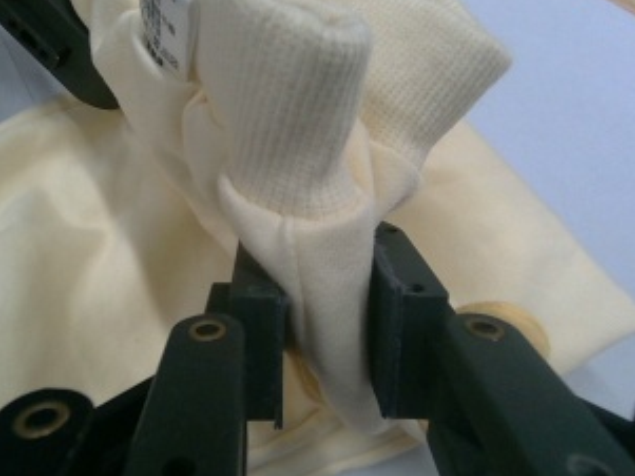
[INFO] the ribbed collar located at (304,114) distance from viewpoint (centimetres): 6.8
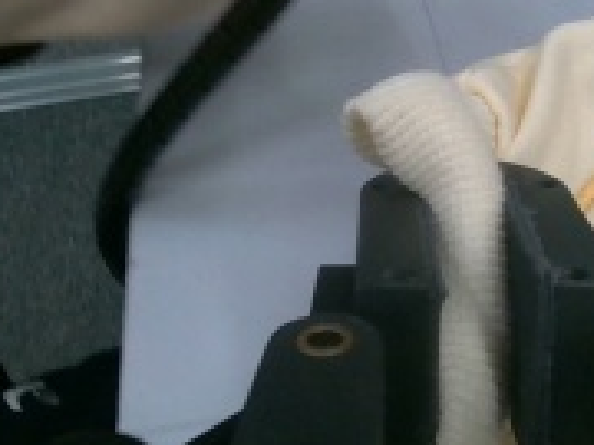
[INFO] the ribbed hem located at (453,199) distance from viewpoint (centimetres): 9.6
